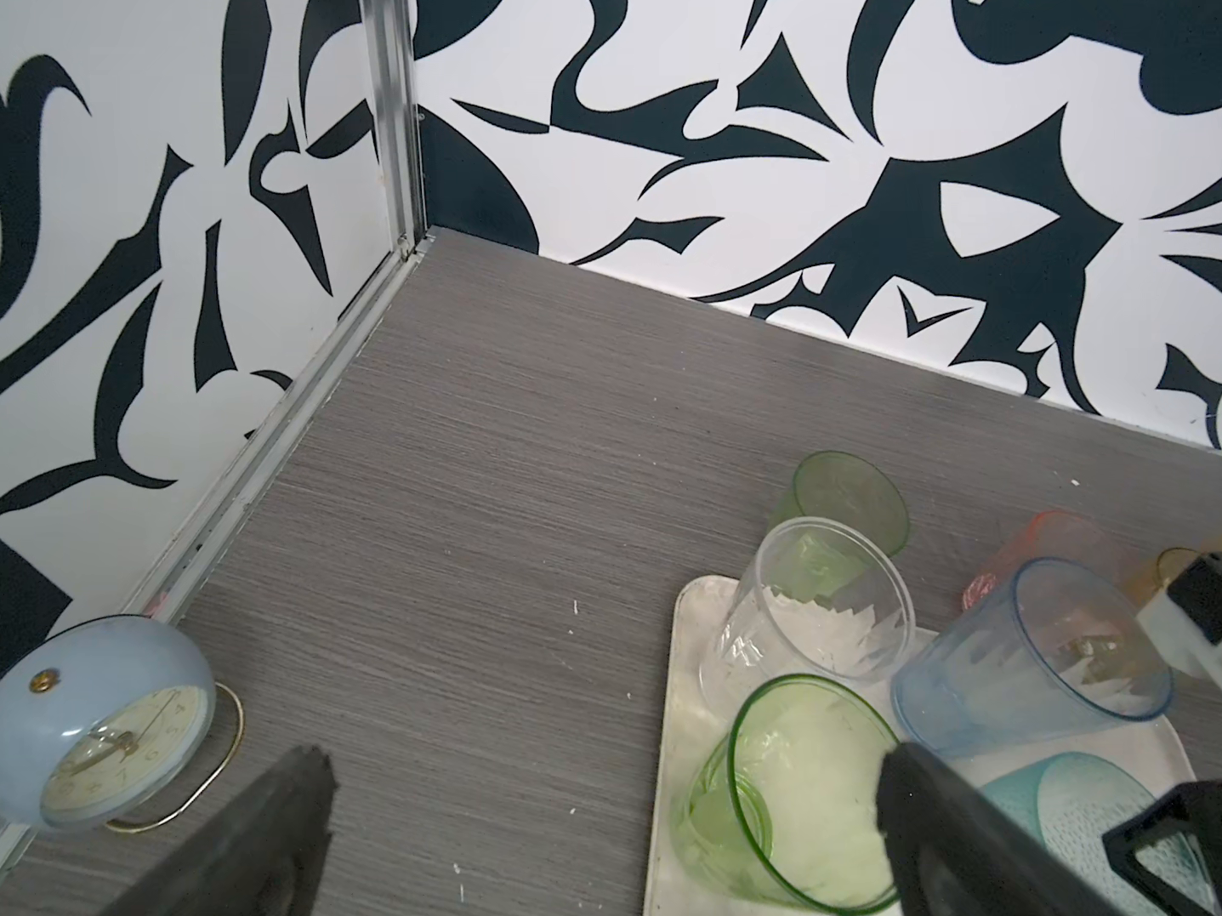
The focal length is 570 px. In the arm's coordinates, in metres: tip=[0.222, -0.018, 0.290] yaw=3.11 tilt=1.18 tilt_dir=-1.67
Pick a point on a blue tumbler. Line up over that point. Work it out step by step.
Blue tumbler: pixel (1037, 664)
Where the gripper would land: (506, 912)
Offset right in the picture ≈ 0.244 m
Offset up in the picture ≈ 0.086 m
Picture right, in the arm's axes = (cos(yaw), sin(yaw)) = (cos(3.11), sin(3.11)) = (-1.000, 0.032)
Picture up, in the arm's axes = (-sin(yaw), cos(yaw)) = (-0.032, -1.000)
Move = offset right × picture right + offset up × picture up = 0.244 × (-1.000, 0.032) + 0.086 × (-0.032, -1.000) = (-0.247, -0.078) m
New position = tip + move = (0.222, -0.018) + (-0.247, -0.078) = (-0.025, -0.096) m
Length of the move = √((-0.247)² + (-0.078)²) = 0.259 m
Lined up already (within 0.02 m)? 0.259 ≥ 0.02, so no
